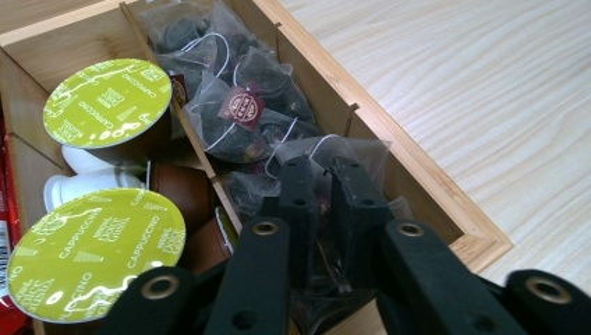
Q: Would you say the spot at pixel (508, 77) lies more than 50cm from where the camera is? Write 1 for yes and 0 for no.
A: 0
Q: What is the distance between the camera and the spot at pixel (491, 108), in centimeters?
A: about 22.7cm
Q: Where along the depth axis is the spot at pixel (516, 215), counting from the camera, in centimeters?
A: about 18.6cm
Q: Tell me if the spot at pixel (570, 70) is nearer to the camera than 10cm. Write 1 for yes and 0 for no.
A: 0
